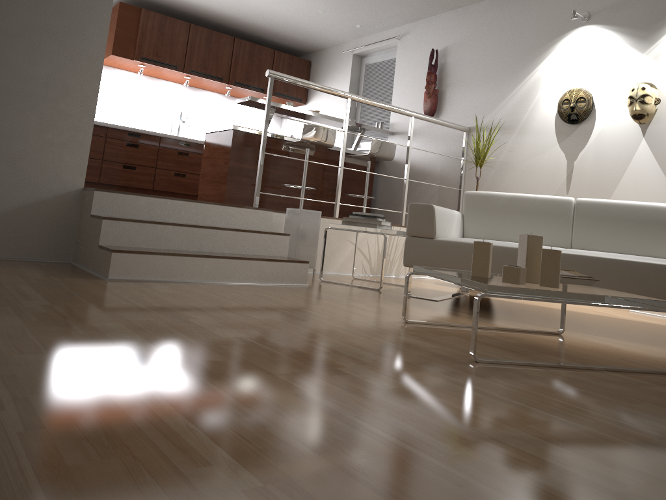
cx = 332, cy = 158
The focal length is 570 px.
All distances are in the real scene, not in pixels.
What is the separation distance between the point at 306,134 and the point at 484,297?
2.22 metres

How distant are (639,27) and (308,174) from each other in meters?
3.31

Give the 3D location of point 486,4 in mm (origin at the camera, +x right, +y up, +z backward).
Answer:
(1545, 1551, -5745)

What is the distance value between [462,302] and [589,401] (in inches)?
81.4

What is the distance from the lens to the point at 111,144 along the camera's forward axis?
646 cm

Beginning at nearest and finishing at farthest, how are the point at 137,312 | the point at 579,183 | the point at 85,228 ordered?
the point at 137,312 → the point at 85,228 → the point at 579,183

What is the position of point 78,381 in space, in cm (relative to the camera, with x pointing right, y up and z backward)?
(-54, -47, -121)

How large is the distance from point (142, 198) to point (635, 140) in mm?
3600

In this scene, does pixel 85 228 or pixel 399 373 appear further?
pixel 85 228

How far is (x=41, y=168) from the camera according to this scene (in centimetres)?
334

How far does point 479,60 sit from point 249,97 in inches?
91.0

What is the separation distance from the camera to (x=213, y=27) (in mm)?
7516

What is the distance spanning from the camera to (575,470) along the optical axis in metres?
1.02

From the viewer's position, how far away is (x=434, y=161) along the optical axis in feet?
19.6

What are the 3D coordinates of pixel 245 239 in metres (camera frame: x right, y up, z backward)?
(-0.55, -0.51, -3.57)

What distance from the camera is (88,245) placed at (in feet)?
10.5

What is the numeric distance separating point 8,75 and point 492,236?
124 inches

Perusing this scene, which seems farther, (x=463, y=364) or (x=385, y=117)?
(x=385, y=117)

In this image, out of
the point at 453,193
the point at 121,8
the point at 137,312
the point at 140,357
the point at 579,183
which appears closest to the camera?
the point at 140,357

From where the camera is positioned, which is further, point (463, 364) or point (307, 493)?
point (463, 364)

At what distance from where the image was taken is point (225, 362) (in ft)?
4.93

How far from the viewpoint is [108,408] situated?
108 cm

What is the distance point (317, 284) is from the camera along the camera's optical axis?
3.70 meters
